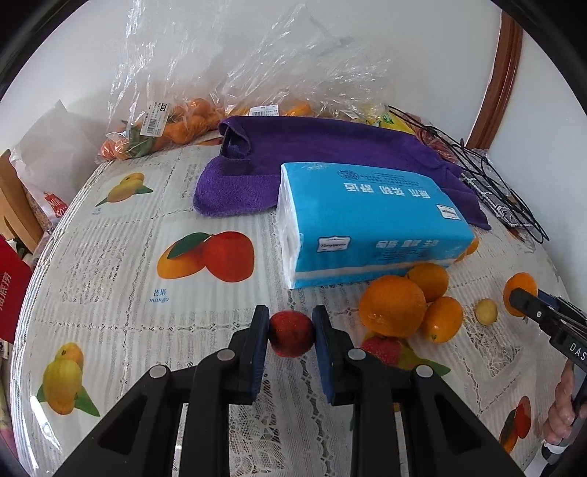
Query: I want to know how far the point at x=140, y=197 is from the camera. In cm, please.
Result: about 21.9 cm
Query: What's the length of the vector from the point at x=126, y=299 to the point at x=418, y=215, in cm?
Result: about 23.0 cm
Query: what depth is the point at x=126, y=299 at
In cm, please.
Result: about 14.2 cm
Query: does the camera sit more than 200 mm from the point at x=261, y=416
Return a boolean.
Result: false
